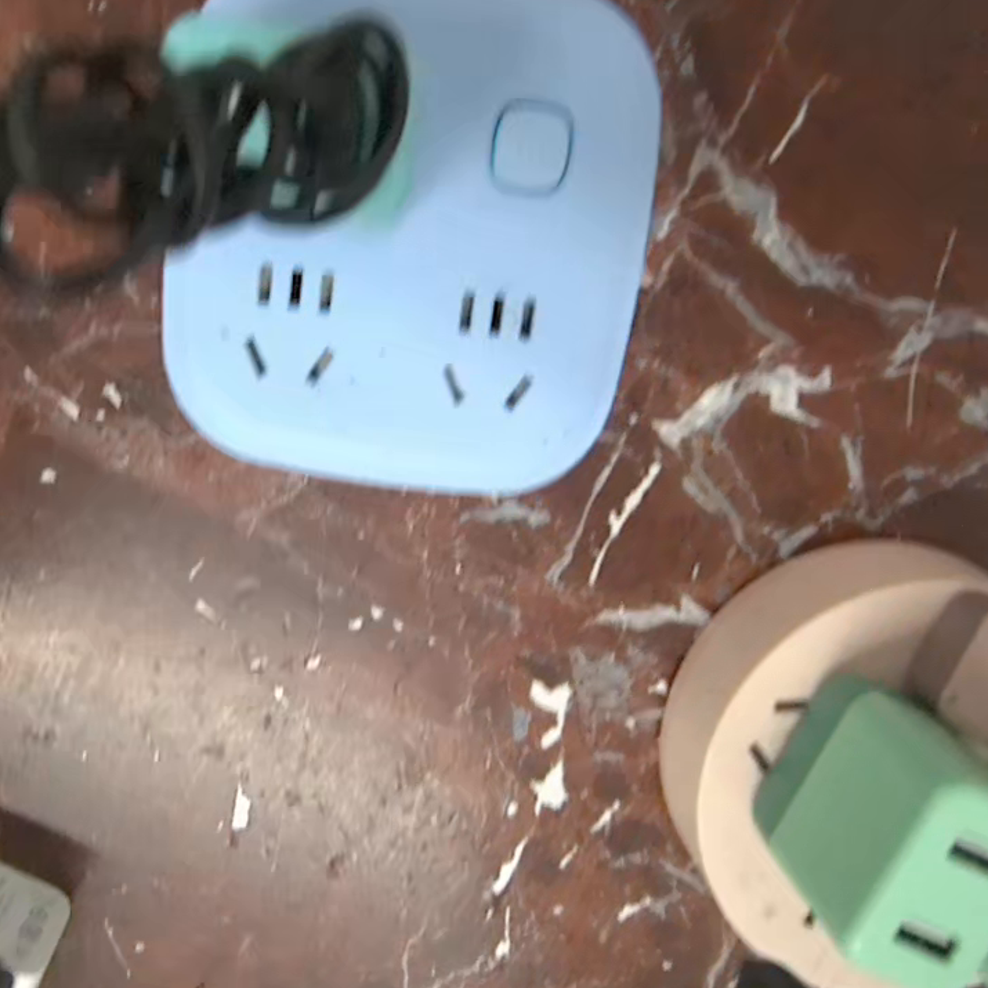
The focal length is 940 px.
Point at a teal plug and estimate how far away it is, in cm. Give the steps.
Position in the image: (904, 833)
Endpoints: (829, 933), (962, 743)
Apparent span = √((962 - 829)² + (933 - 743)²) = 232 px
True span ≈ 4.2 cm
Distance from the camera = focal length · true span / apparent span = 940 · 4.2 / 232 = 17.0 cm
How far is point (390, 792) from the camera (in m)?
0.250
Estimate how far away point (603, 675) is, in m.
0.243
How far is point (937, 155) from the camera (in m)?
0.215
